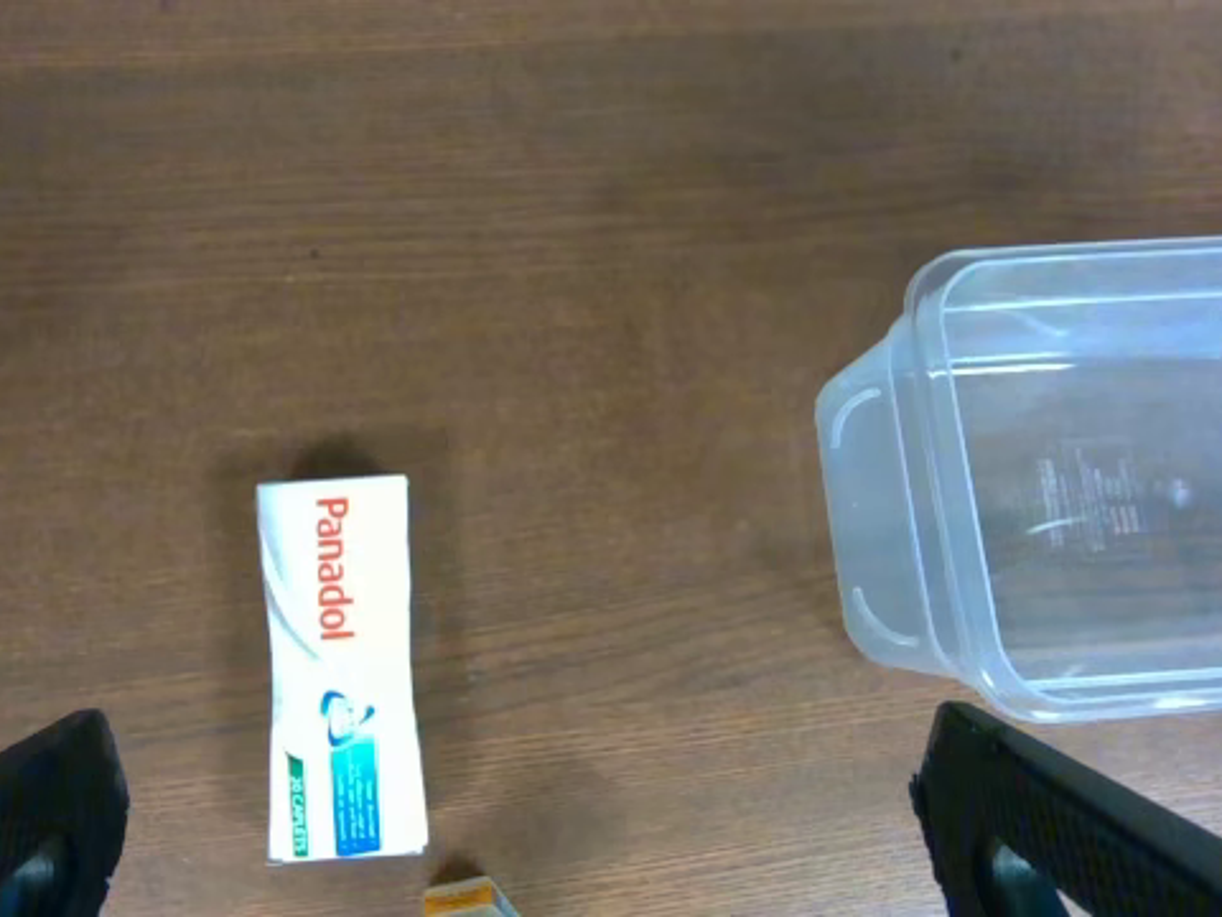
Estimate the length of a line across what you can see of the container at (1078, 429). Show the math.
Actual size ≈ 13.4 cm
Edges: (1075, 244), (1096, 718)
Size in pixels = √((1096 − 1075)² + (718 − 244)²) = 474 px
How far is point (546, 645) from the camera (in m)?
0.304
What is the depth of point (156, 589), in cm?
29.7
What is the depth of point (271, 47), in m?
0.345
